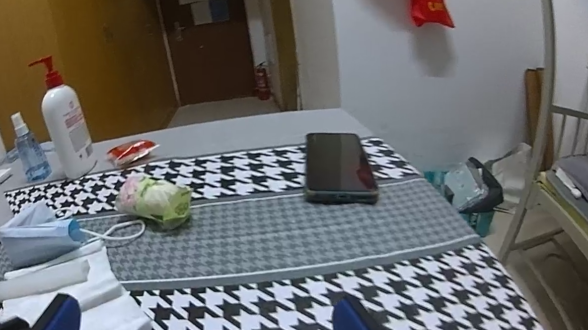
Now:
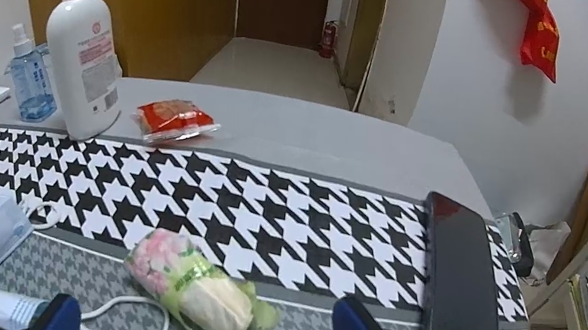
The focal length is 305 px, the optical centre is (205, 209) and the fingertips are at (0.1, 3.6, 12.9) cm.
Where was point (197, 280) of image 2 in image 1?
[150, 187]
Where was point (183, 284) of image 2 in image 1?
[144, 191]
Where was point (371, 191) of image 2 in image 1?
[264, 149]
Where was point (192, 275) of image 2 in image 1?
[148, 185]
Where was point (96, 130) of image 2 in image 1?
[84, 171]
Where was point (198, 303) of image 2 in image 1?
[153, 197]
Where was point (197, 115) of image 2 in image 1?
[145, 143]
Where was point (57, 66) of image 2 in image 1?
[53, 131]
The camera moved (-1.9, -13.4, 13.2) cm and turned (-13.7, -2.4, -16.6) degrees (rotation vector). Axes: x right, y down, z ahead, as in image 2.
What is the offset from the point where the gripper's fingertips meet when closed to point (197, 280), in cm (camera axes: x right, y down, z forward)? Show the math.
Same point in image 1: (150, 187)
Lens distortion: small
Corrected for the turn = (150, 187) rotated by (13.7, 2.4, 16.6) degrees = (180, 98)
Parallax in y = 98 - 280 = -182 px
Pixels from centre = 98 - 209 = -111 px
Depth = (focal length * move down - pixels from centre * move ahead) / parallax = (305 * (-13.4) - (-111) * 13.2) / (-182) = (-4087 - (-1465.2)) / (-182) = -2621.8 / (-182) = 14.4 cm
Right of the camera = (x - centre x) * depth / focal length = (197 - 205) * 14.4 / 305 = -0.4 cm
Down from the camera = (y - centre y) * depth / focal length = (280 - 209) * 14.4 / 305 = 3.4 cm
From the fingertips = (right, down, depth) - fingertips = (-0.4, 3.4, 14.4) - (0.1, 3.6, 12.9) = (-0.5, -0.2, 1.5) cm
Between the fingers? maybe
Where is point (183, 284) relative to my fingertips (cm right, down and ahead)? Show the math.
Same point in image 1: (144, 191)
Lens distortion: small
Corrected for the turn = (144, 191) rotated by (13.7, 2.4, 16.6) degrees = (173, 101)
Parallax in y = 101 - 284 = -183 px
Pixels from centre = 101 - 209 = -108 px
Depth = (focal length * move down - pixels from centre * move ahead) / parallax = (305 * (-13.4) - (-108) * 13.2) / (-183) = (-4087 - (-1425.6)) / (-183) = -2661.4 / (-183) = 14.5 cm
Right of the camera = (x - centre x) * depth / focal length = (183 - 205) * 14.5 / 305 = -1.0 cm
Down from the camera = (y - centre y) * depth / focal length = (284 - 209) * 14.5 / 305 = 3.6 cm
From the fingertips = (right, down, depth) - fingertips = (-1.0, 3.6, 14.5) - (0.1, 3.6, 12.9) = (-1.1, 0.0, 1.6) cm
Between the fingers? no
